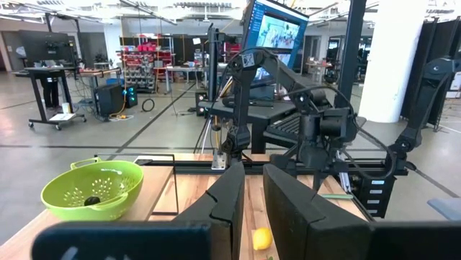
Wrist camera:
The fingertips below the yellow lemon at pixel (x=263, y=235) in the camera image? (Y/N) N
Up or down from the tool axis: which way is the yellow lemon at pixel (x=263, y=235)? down
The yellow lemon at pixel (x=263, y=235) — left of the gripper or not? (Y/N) N
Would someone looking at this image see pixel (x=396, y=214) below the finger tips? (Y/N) Y
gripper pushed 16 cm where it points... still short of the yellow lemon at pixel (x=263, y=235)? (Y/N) Y
